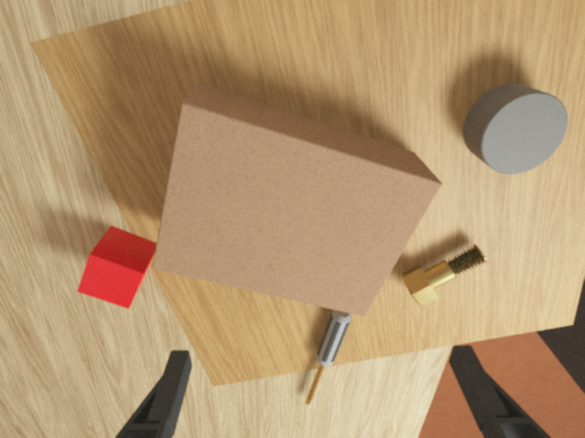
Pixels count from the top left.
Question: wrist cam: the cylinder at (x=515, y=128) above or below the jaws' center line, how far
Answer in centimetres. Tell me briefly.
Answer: 4 centimetres up in the wrist view.

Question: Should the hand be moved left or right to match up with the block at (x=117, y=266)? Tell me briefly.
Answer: Confirmed: left.

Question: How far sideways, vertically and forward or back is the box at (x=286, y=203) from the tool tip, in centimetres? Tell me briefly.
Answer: Go 1 centimetre to the left, 0 centimetres up and 12 centimetres forward.

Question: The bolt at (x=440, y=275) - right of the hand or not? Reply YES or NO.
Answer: YES.

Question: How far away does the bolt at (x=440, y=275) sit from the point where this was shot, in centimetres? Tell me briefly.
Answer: The depth is 33 centimetres.

